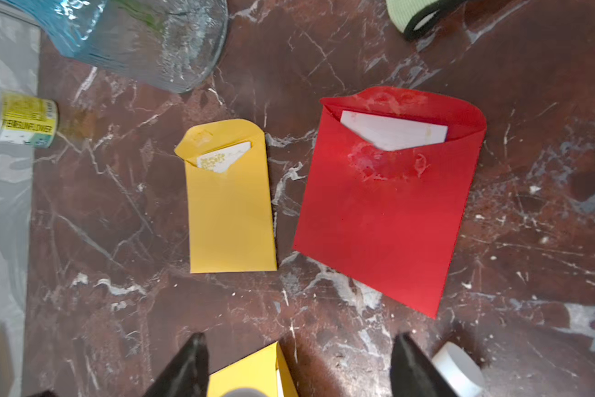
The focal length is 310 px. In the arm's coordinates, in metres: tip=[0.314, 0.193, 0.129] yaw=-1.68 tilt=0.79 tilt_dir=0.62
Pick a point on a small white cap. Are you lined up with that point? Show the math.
Small white cap: at (457, 370)
Going straight down, the gripper lands at: (406, 271)
Offset right in the image: about 0.031 m
Offset up in the image: about -0.040 m
Image right, in the arm's axes = (cos(yaw), sin(yaw)) = (cos(-1.68), sin(-1.68)) = (-0.109, -0.994)
Image up, in the arm's axes = (-sin(yaw), cos(yaw)) = (0.994, -0.109)
Move = offset right * image right + offset up * image up = 0.031 * (-0.109, -0.994) + (-0.040) * (0.994, -0.109) = (-0.043, -0.026) m
Target = tip + move = (0.314, 0.193) + (-0.043, -0.026) = (0.271, 0.167) m
Distance to move = sqrt((-0.043)^2 + (-0.026)^2) = 0.050 m
Lined up (within 0.02 m)? 0.050 >= 0.02, so no
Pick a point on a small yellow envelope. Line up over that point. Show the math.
Small yellow envelope: at (232, 217)
Going straight down, the gripper lands at: (406, 271)
Offset right in the image: about -0.156 m
Offset up in the image: about 0.026 m
Image right, in the arm's axes = (cos(yaw), sin(yaw)) = (cos(-1.68), sin(-1.68)) = (-0.109, -0.994)
Image up, in the arm's axes = (-sin(yaw), cos(yaw)) = (0.994, -0.109)
Move = offset right * image right + offset up * image up = -0.156 * (-0.109, -0.994) + 0.026 * (0.994, -0.109) = (0.043, 0.152) m
Target = tip + move = (0.314, 0.193) + (0.043, 0.152) = (0.357, 0.345) m
Distance to move = sqrt(0.043^2 + 0.152^2) = 0.158 m
Already lined up (within 0.02 m)? 0.158 >= 0.02, so no
